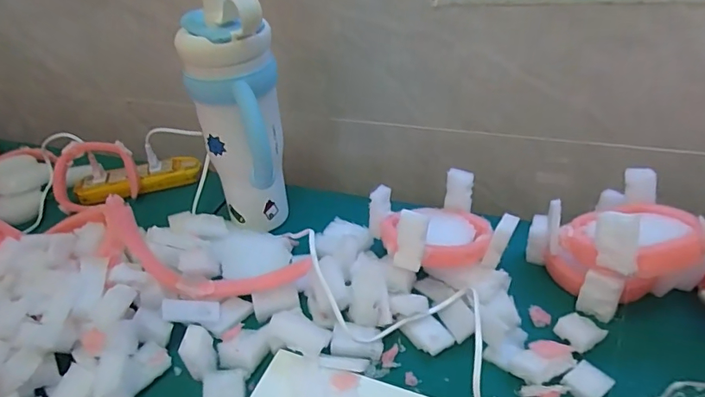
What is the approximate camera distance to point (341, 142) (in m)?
0.826

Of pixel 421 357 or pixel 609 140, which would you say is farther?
pixel 609 140

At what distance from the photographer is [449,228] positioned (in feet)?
1.783

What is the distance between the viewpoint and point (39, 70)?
3.019ft

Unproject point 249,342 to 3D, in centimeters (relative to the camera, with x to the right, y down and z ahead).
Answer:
(-9.8, 13.6, 45.6)

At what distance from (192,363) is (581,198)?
570 millimetres

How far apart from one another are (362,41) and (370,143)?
16.6cm

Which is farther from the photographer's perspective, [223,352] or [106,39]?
[106,39]

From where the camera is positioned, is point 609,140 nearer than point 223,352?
No

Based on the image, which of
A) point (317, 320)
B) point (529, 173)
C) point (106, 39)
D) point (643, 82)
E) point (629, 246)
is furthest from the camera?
point (106, 39)

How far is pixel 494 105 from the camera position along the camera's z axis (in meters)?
0.696

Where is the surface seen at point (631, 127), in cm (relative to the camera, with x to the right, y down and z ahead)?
(34.5, -8.7, 65.3)

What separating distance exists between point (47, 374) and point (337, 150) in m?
0.538

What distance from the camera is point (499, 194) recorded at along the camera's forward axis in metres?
0.774

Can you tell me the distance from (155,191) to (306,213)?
0.234 m

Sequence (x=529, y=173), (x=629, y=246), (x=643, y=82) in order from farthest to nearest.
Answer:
(x=529, y=173) → (x=643, y=82) → (x=629, y=246)

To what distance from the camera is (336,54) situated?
73.4cm

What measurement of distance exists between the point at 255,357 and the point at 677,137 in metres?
0.556

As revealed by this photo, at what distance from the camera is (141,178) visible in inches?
27.32

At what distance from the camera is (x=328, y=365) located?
437 mm

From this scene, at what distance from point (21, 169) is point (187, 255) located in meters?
0.448

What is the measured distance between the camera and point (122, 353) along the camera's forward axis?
0.429m

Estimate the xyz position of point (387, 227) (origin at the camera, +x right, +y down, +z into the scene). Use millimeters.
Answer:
(37, 32, 548)
